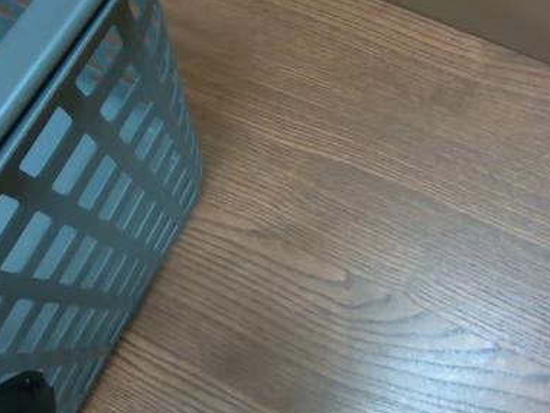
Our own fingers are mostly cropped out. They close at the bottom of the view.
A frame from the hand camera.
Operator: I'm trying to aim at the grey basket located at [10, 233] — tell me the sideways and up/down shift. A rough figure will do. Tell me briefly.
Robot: Approximately 4 inches to the left and 0 inches up.
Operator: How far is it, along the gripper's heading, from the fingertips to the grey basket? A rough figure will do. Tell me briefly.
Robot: Close to 3 inches.
